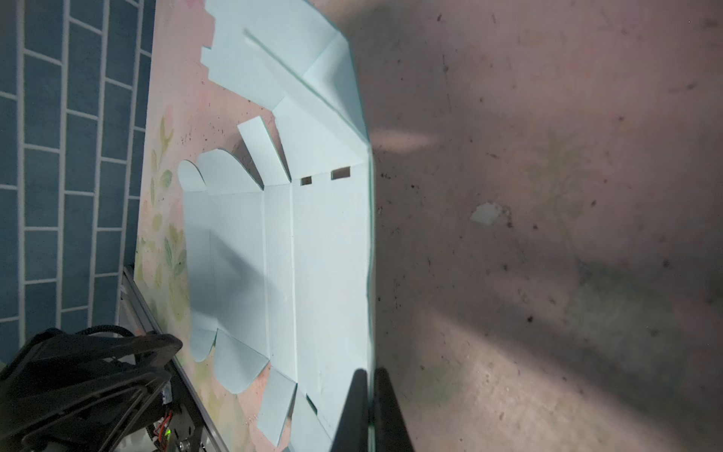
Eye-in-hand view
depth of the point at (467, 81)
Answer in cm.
Approximately 12.8 cm.
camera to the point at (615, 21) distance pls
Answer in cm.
Approximately 9.7 cm.
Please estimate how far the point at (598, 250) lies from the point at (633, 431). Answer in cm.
Approximately 6.4 cm.
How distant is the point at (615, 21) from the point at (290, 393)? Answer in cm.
Approximately 26.0 cm.
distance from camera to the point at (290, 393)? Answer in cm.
Approximately 19.3 cm.
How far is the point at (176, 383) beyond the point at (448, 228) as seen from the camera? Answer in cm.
Approximately 21.5 cm.
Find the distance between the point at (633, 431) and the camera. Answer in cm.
Approximately 9.4 cm.
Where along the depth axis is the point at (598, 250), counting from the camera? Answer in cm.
Approximately 10.0 cm.
